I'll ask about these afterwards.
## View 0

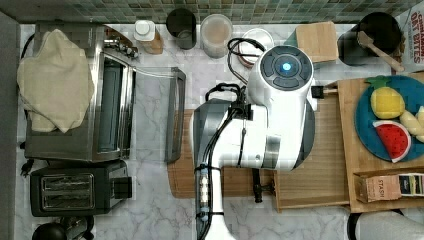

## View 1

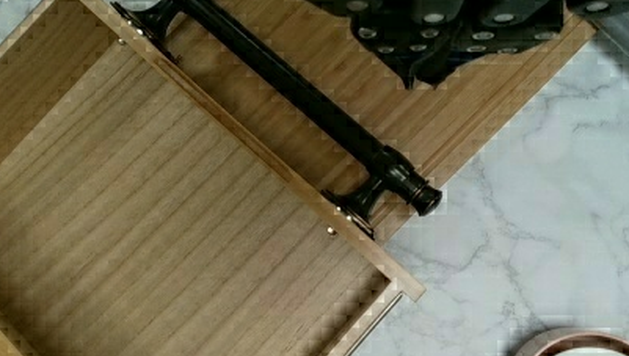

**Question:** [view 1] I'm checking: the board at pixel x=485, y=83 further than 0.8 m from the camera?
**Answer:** no

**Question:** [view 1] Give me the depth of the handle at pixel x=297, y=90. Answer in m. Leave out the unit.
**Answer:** 0.381

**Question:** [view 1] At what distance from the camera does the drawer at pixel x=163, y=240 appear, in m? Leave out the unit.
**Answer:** 0.436

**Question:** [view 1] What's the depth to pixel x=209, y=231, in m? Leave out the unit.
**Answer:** 0.433

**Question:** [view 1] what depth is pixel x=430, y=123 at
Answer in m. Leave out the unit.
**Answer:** 0.425

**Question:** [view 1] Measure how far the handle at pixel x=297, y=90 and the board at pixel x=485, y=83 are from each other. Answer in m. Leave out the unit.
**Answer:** 0.170

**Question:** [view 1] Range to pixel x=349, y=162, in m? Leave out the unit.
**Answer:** 0.431

